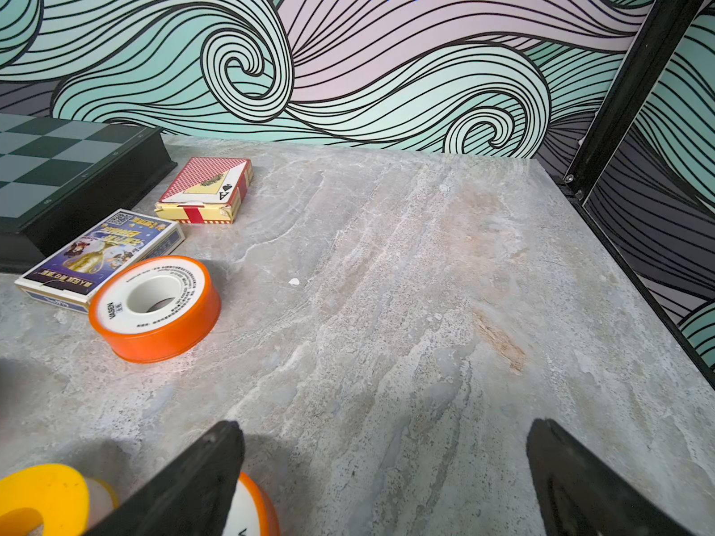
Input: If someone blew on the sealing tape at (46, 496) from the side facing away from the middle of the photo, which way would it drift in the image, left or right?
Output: right
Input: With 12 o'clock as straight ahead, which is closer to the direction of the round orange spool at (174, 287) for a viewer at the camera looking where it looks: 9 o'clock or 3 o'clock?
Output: 9 o'clock
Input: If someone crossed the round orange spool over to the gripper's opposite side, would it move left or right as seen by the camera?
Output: right
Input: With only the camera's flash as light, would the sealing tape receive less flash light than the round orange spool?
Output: no
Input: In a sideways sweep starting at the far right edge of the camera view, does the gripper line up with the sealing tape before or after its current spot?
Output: after
